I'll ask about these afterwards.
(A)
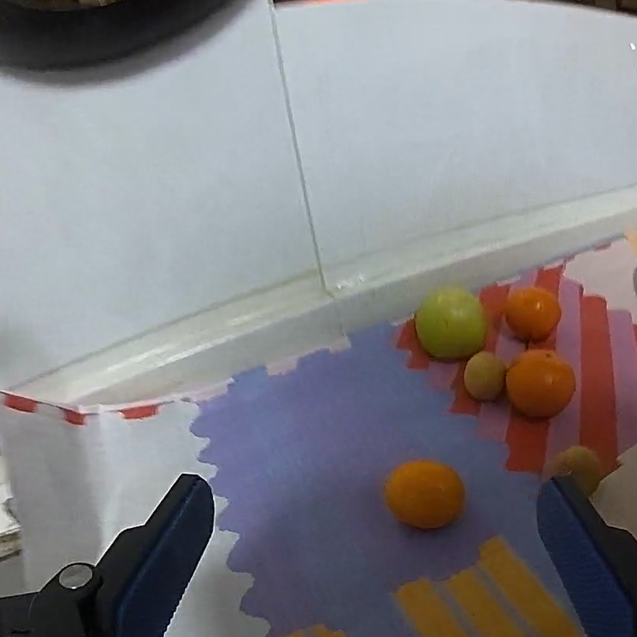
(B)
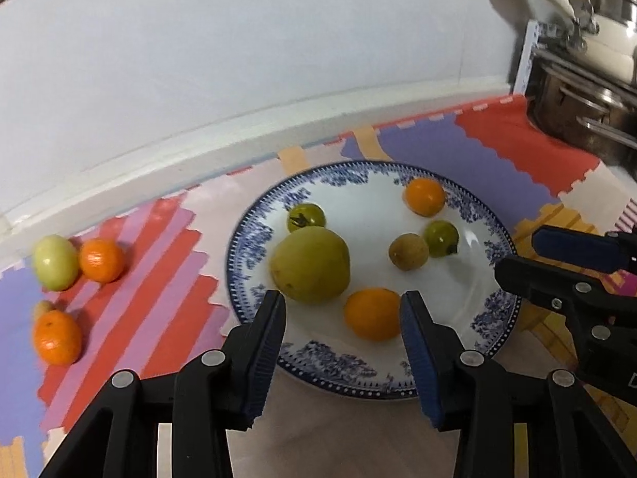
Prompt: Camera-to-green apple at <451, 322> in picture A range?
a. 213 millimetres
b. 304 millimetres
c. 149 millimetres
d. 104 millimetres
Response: b

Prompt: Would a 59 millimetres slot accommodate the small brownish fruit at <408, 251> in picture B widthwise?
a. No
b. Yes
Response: b

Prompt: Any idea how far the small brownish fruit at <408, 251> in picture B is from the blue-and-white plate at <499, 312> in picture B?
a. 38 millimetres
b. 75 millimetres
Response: b

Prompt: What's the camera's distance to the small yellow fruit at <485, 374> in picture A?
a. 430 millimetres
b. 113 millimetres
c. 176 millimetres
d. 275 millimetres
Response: d

